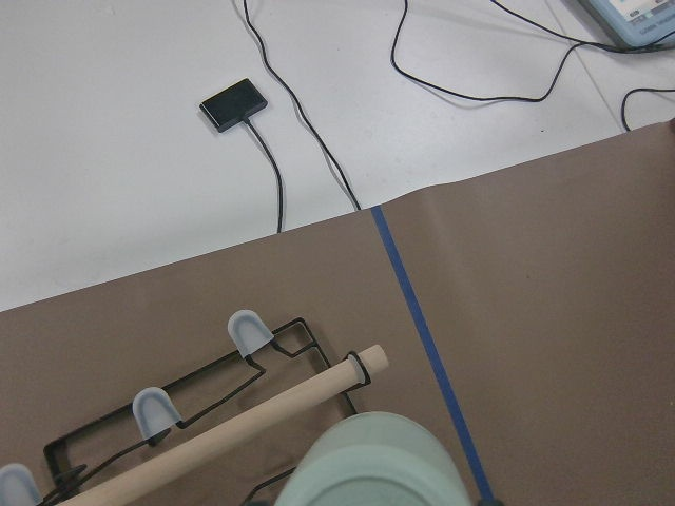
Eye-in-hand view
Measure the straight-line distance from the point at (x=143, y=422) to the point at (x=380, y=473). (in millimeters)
I'd say 157 millimeters.
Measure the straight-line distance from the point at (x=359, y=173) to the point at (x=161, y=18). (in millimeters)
I'd say 349 millimeters.
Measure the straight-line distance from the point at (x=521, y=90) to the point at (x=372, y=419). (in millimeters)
I'd say 621 millimeters.
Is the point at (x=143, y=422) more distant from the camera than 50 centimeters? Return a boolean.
False
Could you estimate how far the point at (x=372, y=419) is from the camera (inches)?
Around 8 inches.
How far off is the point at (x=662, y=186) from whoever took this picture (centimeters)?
53 centimeters, roughly.
